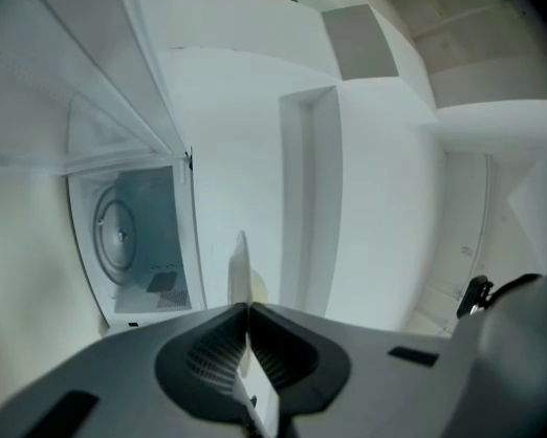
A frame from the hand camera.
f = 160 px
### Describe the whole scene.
A gripper with dark, ridged fingers holds a thin white object in front of mostly white surfaces. On the left is what looks like an open microwave with a round turntable inside. The view is strongly curved and appears turned on its side.

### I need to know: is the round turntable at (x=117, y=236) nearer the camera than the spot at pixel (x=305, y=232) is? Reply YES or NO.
YES.

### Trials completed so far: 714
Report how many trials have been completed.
714 trials

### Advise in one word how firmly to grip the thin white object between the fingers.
Gently

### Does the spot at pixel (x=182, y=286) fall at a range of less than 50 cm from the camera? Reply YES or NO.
YES.

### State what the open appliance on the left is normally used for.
Heating food

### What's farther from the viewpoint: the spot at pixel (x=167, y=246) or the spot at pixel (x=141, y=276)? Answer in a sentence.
The spot at pixel (x=167, y=246) is farther.

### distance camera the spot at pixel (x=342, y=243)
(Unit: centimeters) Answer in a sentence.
That's 55.9 cm.

